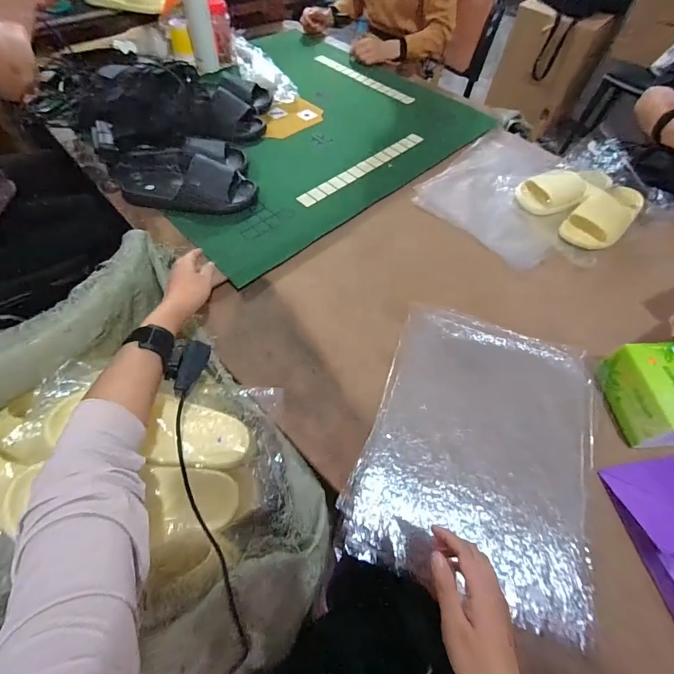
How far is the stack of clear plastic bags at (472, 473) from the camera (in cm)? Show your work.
Edge pixels: (514, 332), (516, 627)
Actual size across the line of sight ≈ 42.1 cm
Size in pixels = √((516 − 514)² + (627 − 332)²) = 295 px
Focal length ≈ 360 px
Distance from the camera = focal length × actual size ÷ size in pixels = 360 × 42.1 ÷ 295 = 51.4 cm
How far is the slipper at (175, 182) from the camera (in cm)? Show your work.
Edge pixels: (111, 173), (258, 189)
Actual size across the line of sight ≈ 30.6 cm
Size in pixels = √((258 − 111)² + (189 − 173)²) = 148 px
Distance from the camera = focal length × actual size ÷ size in pixels = 360 × 30.6 ÷ 148 = 74.4 cm
